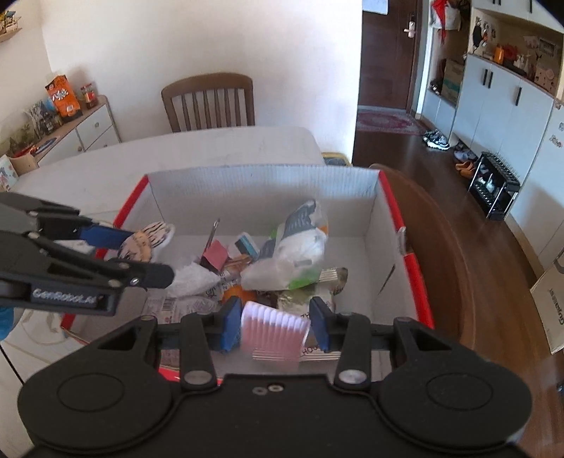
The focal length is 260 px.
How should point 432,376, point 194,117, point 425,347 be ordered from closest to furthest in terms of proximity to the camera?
1. point 432,376
2. point 425,347
3. point 194,117

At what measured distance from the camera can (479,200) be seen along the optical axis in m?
1.483

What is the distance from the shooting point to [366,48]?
2078 millimetres

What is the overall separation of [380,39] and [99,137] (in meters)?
2.705

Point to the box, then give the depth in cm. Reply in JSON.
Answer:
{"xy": [261, 180], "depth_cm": 28.6}

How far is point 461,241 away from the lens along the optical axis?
50.68 inches

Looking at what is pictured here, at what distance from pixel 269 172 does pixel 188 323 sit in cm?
22.1

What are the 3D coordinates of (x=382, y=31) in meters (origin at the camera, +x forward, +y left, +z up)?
(1.904, -1.100, 2.169)

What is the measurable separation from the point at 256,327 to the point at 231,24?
1.226 m

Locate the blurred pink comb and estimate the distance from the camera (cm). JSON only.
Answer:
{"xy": [275, 329], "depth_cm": 13.7}

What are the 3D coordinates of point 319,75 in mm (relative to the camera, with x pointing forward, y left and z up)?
(1030, -201, 764)

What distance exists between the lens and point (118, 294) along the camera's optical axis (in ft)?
0.379

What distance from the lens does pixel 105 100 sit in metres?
1.031

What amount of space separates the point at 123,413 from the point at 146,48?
1391 millimetres

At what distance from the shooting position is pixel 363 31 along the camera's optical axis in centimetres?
192.8

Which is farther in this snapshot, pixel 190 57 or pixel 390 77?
pixel 390 77

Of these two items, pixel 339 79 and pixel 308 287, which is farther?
pixel 339 79

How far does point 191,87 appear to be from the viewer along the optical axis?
3.309 feet

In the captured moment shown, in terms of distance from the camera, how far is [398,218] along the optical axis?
0.694 feet
